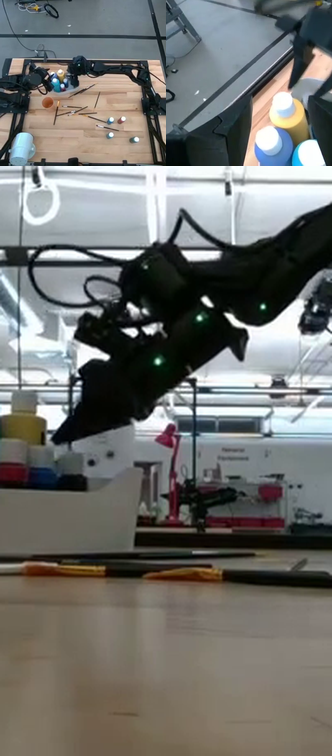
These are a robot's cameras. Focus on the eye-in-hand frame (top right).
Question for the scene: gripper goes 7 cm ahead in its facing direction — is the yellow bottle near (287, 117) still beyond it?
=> yes
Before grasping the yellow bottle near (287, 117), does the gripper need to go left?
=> no
